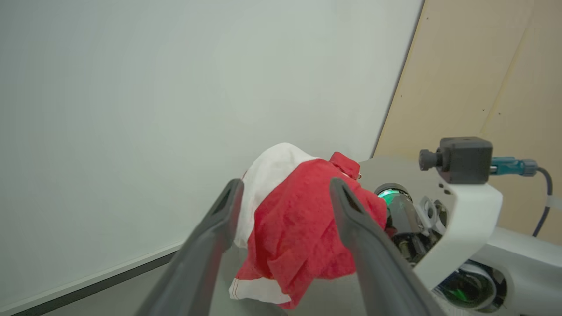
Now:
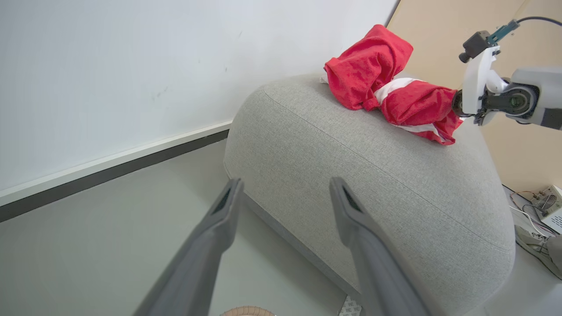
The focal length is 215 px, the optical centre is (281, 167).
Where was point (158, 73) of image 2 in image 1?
[200, 199]
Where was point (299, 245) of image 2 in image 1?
out of view
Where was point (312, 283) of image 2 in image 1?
out of view
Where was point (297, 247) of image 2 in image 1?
out of view
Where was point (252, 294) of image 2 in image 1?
out of view
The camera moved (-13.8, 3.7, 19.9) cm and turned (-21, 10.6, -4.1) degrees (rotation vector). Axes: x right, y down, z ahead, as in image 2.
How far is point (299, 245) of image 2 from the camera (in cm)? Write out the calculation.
Same point in image 1: out of view, so can't triangulate
Depth by eye ≈ 47.2 cm
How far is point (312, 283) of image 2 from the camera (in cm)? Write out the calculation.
Same point in image 1: out of view, so can't triangulate
Depth by eye ≈ 50.1 cm
